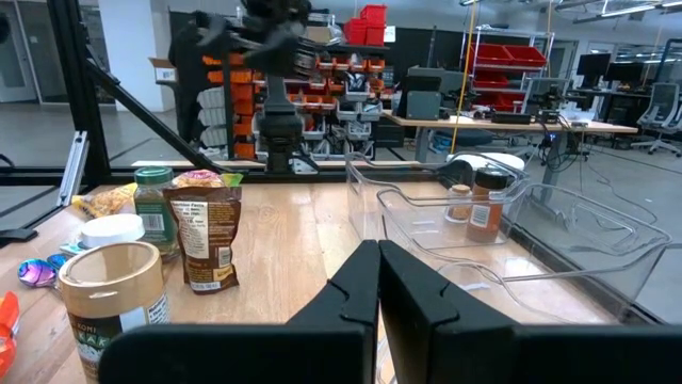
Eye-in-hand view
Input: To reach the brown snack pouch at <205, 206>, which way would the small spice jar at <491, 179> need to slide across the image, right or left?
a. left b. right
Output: a
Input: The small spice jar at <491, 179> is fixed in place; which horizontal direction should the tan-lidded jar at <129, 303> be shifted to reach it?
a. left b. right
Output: b
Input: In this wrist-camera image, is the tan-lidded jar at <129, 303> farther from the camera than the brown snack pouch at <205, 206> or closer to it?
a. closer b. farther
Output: a
